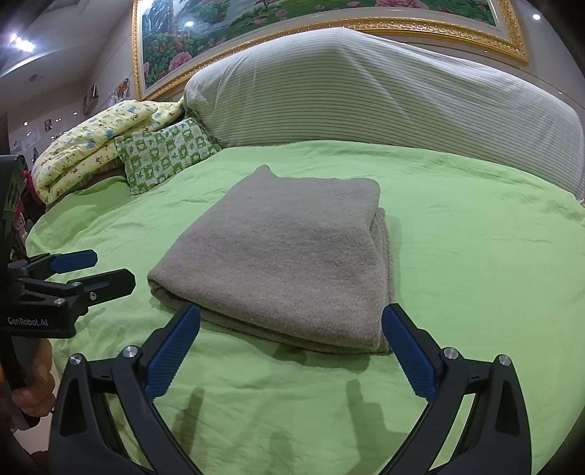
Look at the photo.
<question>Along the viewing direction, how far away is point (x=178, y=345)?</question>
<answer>About 0.082 meters.</answer>
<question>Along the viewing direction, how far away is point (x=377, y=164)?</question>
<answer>About 0.448 meters.</answer>
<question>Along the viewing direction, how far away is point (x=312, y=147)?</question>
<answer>About 0.546 meters.</answer>
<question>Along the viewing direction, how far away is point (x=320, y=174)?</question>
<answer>About 0.451 meters.</answer>
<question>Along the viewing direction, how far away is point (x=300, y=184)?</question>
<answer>About 0.299 meters.</answer>
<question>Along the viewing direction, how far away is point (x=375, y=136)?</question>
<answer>About 0.485 meters.</answer>
